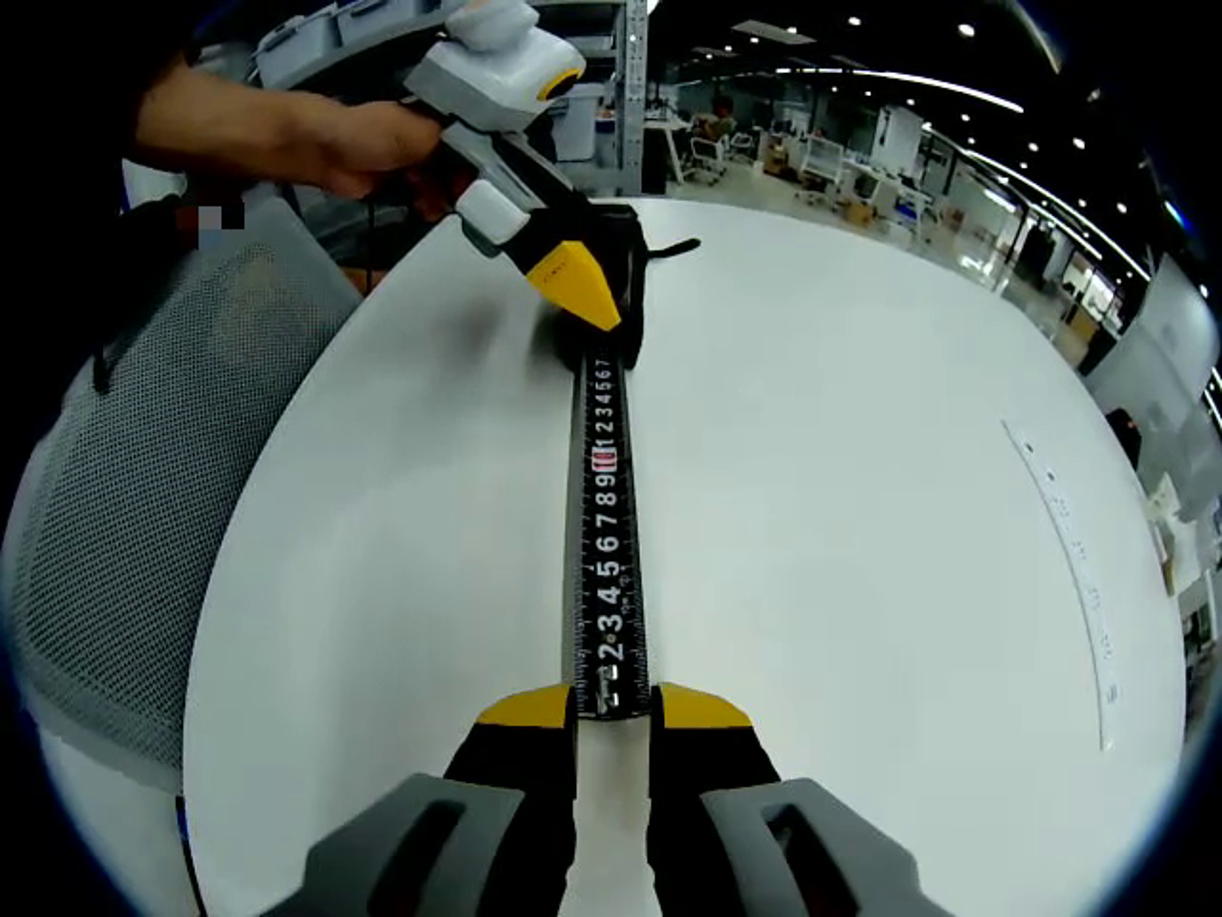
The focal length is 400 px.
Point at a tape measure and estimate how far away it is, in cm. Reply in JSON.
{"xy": [608, 602], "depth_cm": 12.7}
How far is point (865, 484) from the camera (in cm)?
18.6
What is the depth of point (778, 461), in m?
0.192
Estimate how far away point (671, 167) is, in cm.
282.0
